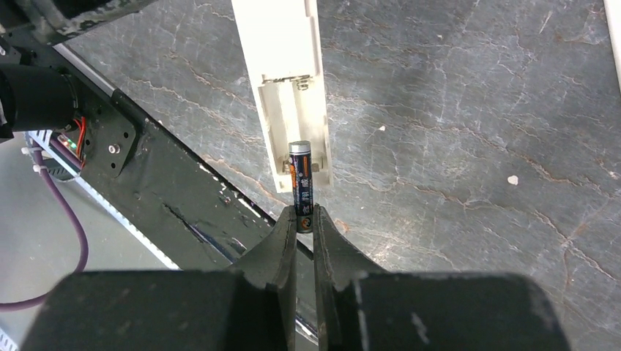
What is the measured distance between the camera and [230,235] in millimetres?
310

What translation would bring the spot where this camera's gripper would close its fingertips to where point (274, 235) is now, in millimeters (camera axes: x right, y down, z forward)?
(-10, 2, -44)

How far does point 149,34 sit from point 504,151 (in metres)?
0.32

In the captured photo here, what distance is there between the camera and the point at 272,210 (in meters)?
0.29

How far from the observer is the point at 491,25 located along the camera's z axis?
206 millimetres

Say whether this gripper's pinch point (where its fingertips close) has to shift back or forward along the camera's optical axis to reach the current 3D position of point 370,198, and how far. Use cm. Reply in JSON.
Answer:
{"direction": "forward", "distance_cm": 10.9}

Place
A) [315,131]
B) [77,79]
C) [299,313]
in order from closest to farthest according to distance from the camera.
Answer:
[299,313], [315,131], [77,79]

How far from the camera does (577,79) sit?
198 millimetres

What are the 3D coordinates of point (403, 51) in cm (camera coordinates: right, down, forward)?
(6.8, -9.0, 22.7)

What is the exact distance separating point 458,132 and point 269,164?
15.4cm

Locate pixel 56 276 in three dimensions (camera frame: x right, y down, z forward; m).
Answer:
(-0.337, 0.134, 0.419)

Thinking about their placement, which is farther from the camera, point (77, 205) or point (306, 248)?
point (77, 205)

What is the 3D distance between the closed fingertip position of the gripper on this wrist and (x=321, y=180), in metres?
0.02

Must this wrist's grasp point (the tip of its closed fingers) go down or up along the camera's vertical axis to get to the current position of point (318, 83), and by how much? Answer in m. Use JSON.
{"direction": "up", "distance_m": 0.054}

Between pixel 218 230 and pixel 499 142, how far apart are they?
0.832 feet

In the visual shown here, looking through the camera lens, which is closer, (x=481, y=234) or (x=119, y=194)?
(x=481, y=234)

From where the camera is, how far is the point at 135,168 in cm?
33.1

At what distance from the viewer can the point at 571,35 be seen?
0.19m

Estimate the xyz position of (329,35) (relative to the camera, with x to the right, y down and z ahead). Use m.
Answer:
(0.015, -0.108, 0.241)

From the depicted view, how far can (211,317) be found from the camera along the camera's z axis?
0.102 feet

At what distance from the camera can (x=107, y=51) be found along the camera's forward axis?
0.32m

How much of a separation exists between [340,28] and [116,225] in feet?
1.06

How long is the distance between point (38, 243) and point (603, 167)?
59.9 cm

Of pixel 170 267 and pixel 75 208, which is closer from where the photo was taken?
pixel 170 267

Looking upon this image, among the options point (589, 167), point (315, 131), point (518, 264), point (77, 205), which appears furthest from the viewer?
point (77, 205)

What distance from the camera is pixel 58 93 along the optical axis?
0.31 metres

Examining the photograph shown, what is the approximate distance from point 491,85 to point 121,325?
0.24 metres
